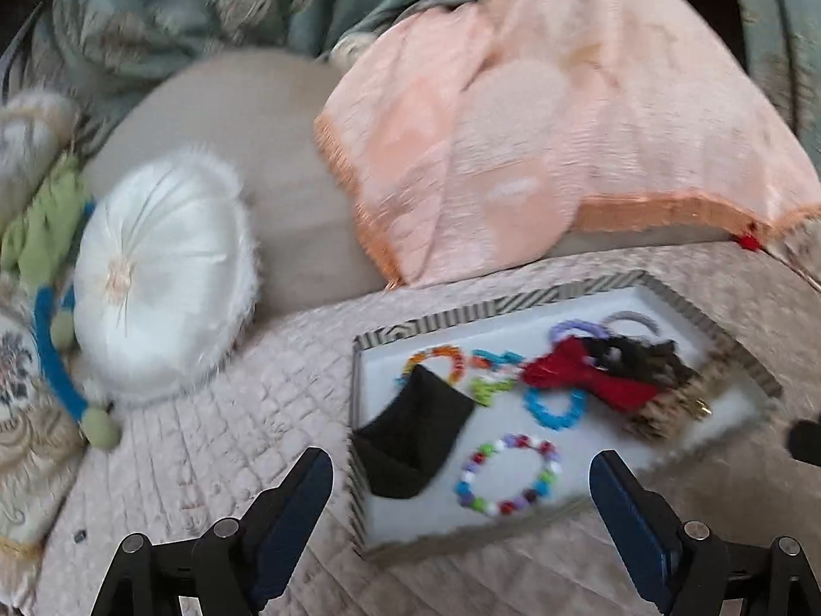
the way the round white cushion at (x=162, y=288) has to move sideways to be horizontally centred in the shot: right.
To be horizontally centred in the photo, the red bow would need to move left.
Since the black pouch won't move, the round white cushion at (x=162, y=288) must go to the right in the image to meet it.
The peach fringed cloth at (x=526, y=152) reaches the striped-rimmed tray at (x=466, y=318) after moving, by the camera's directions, 8 cm to the left, 23 cm down and 6 cm back.
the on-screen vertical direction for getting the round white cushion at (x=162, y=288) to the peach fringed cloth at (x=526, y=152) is up
